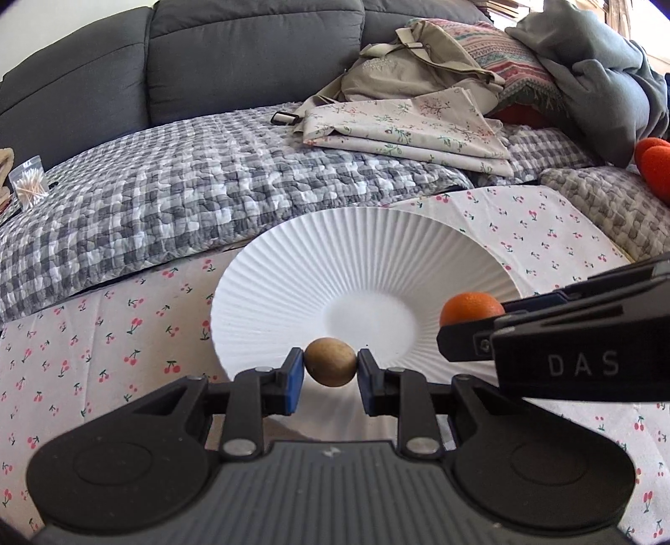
From the camera's point of view, which is nearer: the cherry-print cloth at pixel 545,235 or the white ribbed plate at pixel 318,252? Tell me briefly.
Answer:
That would be the white ribbed plate.
What distance is there between the small brown fruit at pixel 330,362 and the white ribbed plate at pixel 318,252? (in inches) Tell me briefly.
Answer:
Roughly 5.3 in.
Which is farther away in this picture, the grey checked quilt at pixel 168,189 or the spot at pixel 232,46? Tell me briefly.
Answer:
the spot at pixel 232,46
Quick sanity check: the orange at pixel 472,308 more than 4 in out from the camera? Yes or no?
Answer:
yes
Pick the nearer of the small brown fruit at pixel 330,362 and the dark sofa at pixel 235,50. Tell me briefly.
Answer:
The small brown fruit, I think.
Would you say the spot at pixel 163,110 or the spot at pixel 203,395 is farther from the camera? Tell me briefly.
Answer:
I think the spot at pixel 163,110.
